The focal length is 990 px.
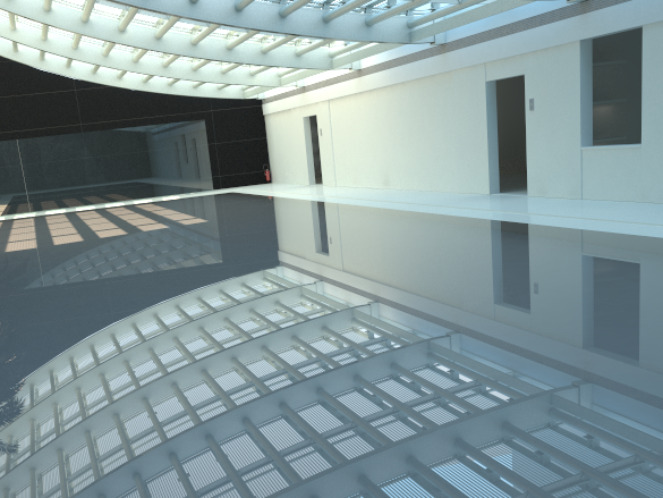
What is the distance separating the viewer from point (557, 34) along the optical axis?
1897cm

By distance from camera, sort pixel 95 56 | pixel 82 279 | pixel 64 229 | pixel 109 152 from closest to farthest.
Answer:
pixel 82 279 → pixel 64 229 → pixel 95 56 → pixel 109 152

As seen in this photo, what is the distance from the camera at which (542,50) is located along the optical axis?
1959 centimetres

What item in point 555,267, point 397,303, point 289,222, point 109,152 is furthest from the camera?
point 109,152

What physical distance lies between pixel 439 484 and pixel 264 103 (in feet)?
123

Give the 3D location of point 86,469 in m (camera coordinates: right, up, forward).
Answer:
(-1.34, -1.17, 5.24)

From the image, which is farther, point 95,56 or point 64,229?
point 95,56

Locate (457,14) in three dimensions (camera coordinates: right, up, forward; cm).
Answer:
(265, 483, 2294)

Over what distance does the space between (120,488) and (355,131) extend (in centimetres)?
2639

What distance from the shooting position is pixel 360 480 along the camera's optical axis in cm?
464

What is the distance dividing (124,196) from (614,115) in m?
23.0

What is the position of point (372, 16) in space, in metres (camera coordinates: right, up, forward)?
(0.84, 4.77, 22.76)

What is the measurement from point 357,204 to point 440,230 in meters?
8.13

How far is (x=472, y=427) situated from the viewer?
5.36m

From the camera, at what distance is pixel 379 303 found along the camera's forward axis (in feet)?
32.0

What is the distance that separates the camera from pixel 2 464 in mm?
5472

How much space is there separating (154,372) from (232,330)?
62.1 inches

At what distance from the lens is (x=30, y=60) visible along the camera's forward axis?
38.6 metres

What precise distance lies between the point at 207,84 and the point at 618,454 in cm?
3704

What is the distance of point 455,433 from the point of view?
207 inches

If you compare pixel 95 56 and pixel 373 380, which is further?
pixel 95 56

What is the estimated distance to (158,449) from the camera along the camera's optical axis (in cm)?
548

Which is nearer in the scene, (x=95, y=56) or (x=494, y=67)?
(x=494, y=67)
